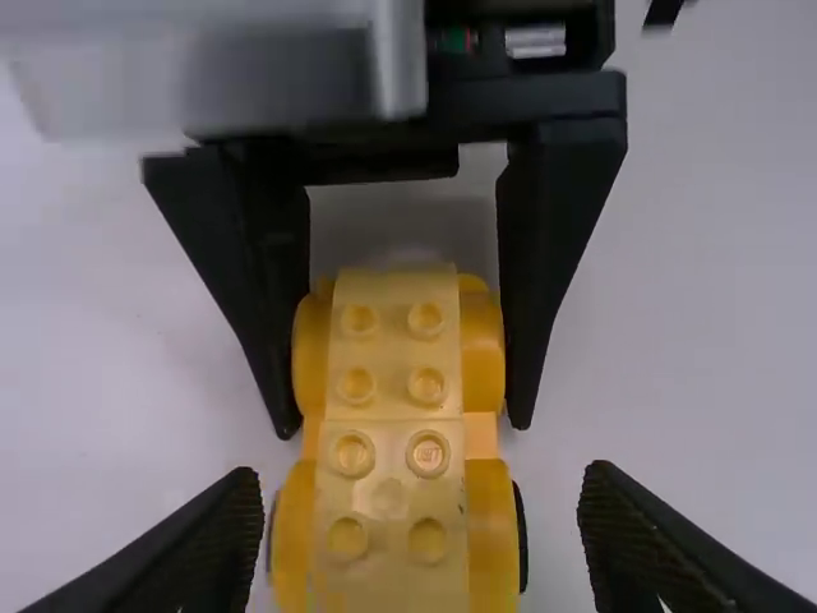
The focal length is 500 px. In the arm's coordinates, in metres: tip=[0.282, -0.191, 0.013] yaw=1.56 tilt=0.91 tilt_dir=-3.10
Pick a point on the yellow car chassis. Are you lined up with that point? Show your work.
Yellow car chassis: at (481, 441)
Where the gripper would land if lowered vertically: (424, 495)
Error right in the image: about 0.013 m
Error up in the image: about 0.014 m
Image right, in the arm's axes = (cos(yaw), sin(yaw)) = (cos(1.56), sin(1.56)) = (0.011, 1.000)
Image up, in the arm's axes = (-sin(yaw), cos(yaw)) = (-1.000, 0.011)
Move = error right * image right + error up * image up = 0.013 * (0.011, 1.000) + 0.014 * (-1.000, 0.011) = (-0.014, 0.013) m
Goal = tip + move = (0.282, -0.191) + (-0.014, 0.013) = (0.268, -0.178) m
Distance to move = sqrt((-0.014)^2 + 0.013^2) = 0.019 m
Lined up (within 0.02 m)? 0.019 < 0.02, so yes
